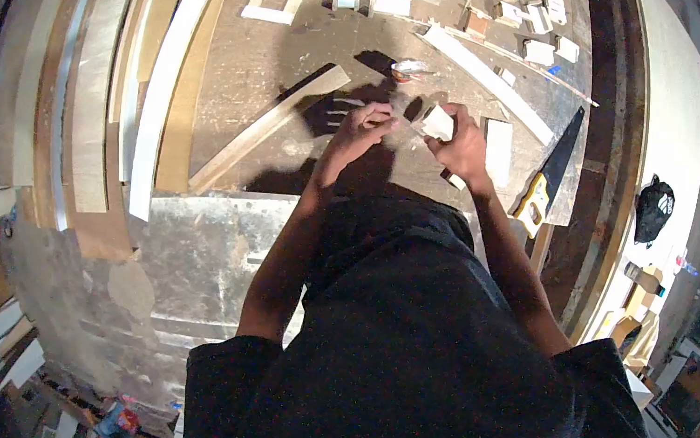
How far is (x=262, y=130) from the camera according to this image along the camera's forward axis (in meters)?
0.532

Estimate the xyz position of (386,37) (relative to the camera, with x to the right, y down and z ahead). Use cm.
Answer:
(6.9, -37.6, 50.7)

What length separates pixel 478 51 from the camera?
1.701 feet

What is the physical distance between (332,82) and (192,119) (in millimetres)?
297

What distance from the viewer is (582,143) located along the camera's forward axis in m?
0.589

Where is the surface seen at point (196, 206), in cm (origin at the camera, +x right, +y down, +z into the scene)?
(-71.3, -6.2, 120.1)

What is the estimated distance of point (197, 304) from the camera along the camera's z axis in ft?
4.502

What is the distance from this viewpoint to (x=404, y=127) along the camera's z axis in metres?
0.566

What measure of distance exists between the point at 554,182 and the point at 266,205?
45.73 inches

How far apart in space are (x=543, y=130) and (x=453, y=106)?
31.6cm

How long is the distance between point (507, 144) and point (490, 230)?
29.9 centimetres

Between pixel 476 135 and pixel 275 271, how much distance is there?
1.233ft

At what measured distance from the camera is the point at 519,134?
58.7cm

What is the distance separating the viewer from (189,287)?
4.439 feet

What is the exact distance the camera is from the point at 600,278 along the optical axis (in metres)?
0.851

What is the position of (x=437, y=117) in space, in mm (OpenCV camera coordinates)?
(148, -175, 457)

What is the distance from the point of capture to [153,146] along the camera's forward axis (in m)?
0.477

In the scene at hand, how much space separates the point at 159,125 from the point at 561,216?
3.288 ft
